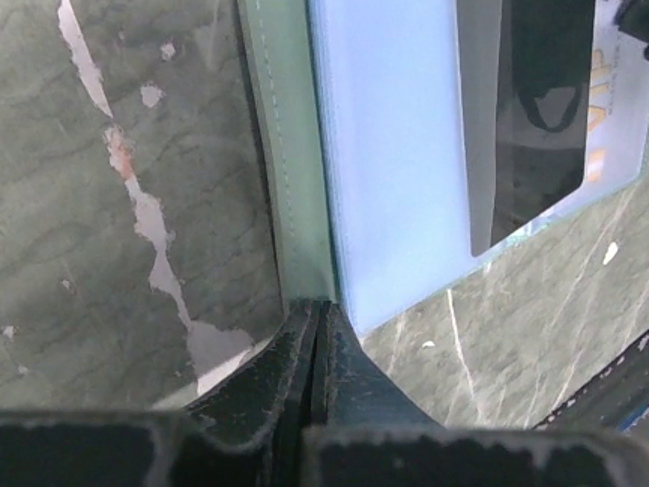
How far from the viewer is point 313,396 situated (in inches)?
3.61

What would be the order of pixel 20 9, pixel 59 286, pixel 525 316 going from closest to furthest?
pixel 20 9
pixel 59 286
pixel 525 316

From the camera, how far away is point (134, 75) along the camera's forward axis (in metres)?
0.11

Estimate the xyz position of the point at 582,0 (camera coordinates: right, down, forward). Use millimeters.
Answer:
(71, -67, 158)

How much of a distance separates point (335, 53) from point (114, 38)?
0.04 metres

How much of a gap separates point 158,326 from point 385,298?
5.9 cm

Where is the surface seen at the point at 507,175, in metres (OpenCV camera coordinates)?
(0.053, -0.020, 0.168)

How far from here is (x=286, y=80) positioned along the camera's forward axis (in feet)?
0.40

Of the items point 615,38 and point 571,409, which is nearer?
point 615,38

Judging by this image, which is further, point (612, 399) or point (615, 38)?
point (612, 399)

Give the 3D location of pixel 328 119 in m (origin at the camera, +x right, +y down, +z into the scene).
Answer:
(0.001, -0.027, 0.128)

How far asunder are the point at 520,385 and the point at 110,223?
0.609ft

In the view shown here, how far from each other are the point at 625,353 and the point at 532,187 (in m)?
0.16

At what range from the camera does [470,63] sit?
0.14m

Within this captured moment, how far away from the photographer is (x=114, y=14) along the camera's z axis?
103 mm

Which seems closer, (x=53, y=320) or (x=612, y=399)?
(x=53, y=320)

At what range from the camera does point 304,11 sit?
118 millimetres

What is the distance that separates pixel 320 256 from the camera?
0.14 meters

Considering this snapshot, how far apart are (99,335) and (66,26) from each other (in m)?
0.06

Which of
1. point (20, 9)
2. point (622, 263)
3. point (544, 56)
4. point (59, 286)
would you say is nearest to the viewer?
point (20, 9)

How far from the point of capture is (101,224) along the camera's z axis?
115 millimetres

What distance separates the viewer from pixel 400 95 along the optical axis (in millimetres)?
135
